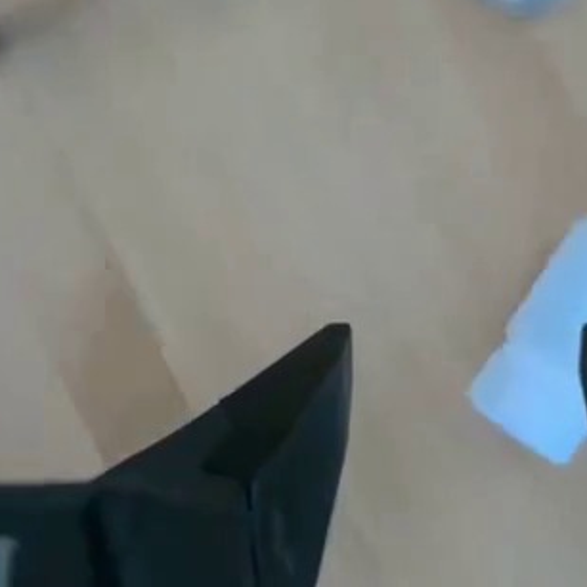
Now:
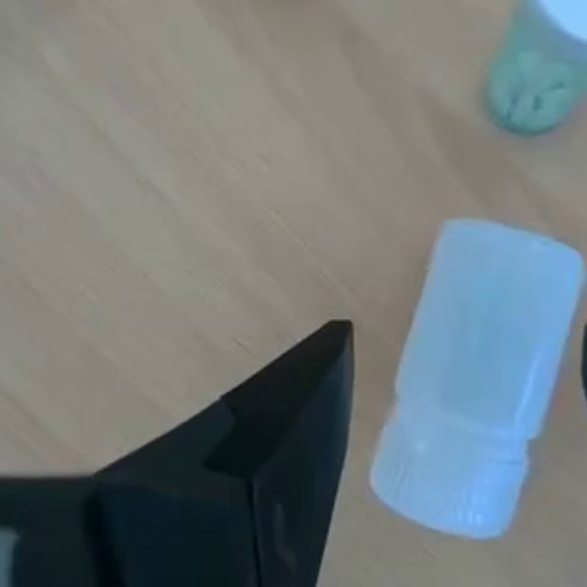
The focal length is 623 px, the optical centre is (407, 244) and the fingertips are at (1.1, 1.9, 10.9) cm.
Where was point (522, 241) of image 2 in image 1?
out of view
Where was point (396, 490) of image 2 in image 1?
[492, 402]
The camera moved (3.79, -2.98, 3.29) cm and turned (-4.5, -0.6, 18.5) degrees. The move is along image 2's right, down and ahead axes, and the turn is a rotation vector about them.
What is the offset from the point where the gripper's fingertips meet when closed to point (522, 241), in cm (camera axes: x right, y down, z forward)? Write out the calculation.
Same point in image 1: out of view, so can't triangulate
Depth by eye ≈ 12.9 cm
Right of the camera = (x - centre x) × depth / focal length = (522 - 407) × 12.9 / 623 = 2.4 cm
Down from the camera = (y - centre y) × depth / focal length = (241 - 244) × 12.9 / 623 = -0.1 cm
From the fingertips = (right, down, depth) - fingertips = (2.4, -0.1, 12.9) - (1.1, 1.9, 10.9) = (1.3, -2.0, 2.0) cm
Between the fingers? no
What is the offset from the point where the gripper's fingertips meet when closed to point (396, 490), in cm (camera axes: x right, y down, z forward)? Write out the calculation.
Same point in image 1: (492, 402)
Lens distortion: small
Corrected for the turn = (492, 402) rotated by (4.5, 0.6, -18.5) degrees = (535, 316)
Parallax in y = 316 - 490 = -174 px
Pixels from centre = 316 - 244 = 72 px
Depth = (focal length × move down - pixels from centre × move ahead) / parallax = (623 × (-2.98) - 72 × 3.29) / (-174) = (-1856.54 - 236.88) / (-174) = -2093.42 / (-174) = 12.0 cm
Right of the camera = (x - centre x) × depth / focal length = (396 - 407) × 12.0 / 623 = -0.2 cm
Down from the camera = (y - centre y) × depth / focal length = (490 - 244) × 12.0 / 623 = 4.7 cm
From the fingertips = (right, down, depth) - fingertips = (-0.2, 4.7, 12.0) - (1.1, 1.9, 10.9) = (-1.3, 2.8, 1.1) cm
Between the fingers? no
